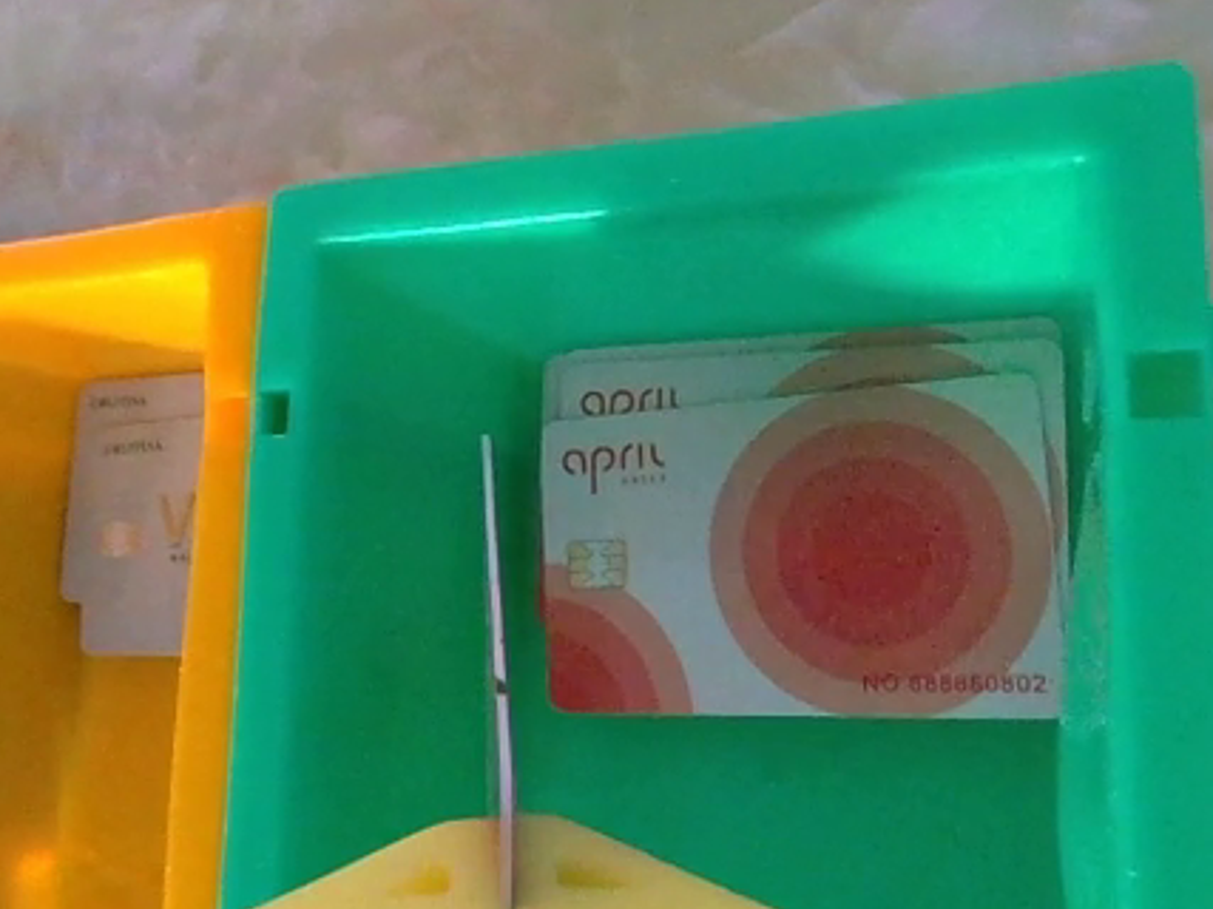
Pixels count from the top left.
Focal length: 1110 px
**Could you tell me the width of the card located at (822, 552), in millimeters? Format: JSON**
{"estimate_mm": 53}

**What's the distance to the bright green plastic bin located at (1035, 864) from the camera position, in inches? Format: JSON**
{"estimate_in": 6.8}

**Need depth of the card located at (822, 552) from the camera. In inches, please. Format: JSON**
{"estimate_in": 7.3}

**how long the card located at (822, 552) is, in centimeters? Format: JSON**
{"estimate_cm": 8.5}

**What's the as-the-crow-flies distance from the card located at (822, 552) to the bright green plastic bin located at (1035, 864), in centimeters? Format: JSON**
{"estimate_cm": 5.8}

